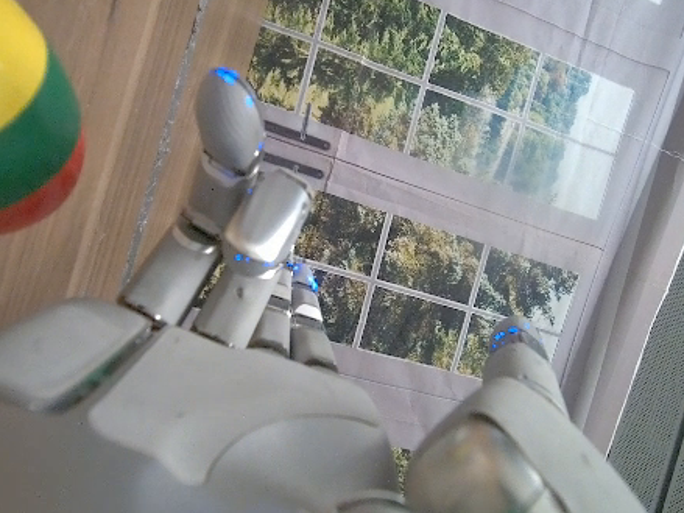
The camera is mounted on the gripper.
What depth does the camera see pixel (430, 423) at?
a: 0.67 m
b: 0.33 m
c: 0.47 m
a
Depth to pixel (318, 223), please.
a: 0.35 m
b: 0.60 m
b
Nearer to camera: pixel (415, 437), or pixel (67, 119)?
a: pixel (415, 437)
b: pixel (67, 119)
b
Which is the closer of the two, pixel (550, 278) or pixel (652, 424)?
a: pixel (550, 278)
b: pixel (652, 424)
a
